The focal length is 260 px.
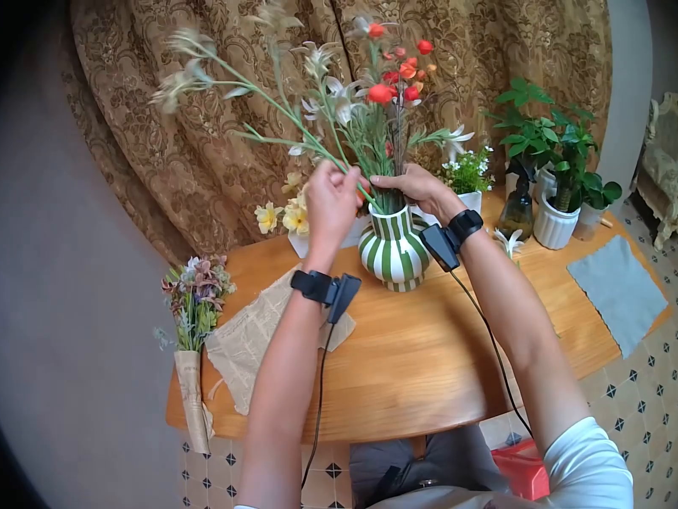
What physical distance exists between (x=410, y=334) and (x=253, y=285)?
46.4 centimetres

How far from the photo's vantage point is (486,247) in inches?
12.32

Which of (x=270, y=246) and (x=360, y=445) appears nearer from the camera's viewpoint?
(x=360, y=445)

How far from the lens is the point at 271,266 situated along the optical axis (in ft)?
2.53

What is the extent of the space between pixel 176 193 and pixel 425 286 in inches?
40.70

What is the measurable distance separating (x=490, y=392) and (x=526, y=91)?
63.2cm

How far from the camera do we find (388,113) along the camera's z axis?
39.5 centimetres

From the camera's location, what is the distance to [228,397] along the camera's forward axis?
504mm

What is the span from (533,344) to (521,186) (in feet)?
1.21

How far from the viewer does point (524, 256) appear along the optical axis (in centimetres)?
50.6

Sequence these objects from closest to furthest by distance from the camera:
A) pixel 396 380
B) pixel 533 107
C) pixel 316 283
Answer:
pixel 316 283 < pixel 396 380 < pixel 533 107

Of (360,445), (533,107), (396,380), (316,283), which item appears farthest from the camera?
(533,107)

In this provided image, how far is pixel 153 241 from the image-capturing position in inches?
40.68

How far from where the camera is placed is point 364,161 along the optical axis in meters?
0.43

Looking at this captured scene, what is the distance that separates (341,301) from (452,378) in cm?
25.3

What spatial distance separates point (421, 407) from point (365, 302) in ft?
0.84

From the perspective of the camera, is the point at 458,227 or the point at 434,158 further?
the point at 434,158

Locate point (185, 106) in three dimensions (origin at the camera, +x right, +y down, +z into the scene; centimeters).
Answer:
(-53.9, -50.8, 67.7)

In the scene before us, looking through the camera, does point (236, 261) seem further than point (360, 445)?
Yes

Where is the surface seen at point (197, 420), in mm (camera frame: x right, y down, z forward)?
(-337, 372, 445)

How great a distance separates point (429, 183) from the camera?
0.36 m

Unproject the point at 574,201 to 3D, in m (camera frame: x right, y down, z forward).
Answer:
(0.517, -0.127, 0.395)

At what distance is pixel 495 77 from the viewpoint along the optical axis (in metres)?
0.66
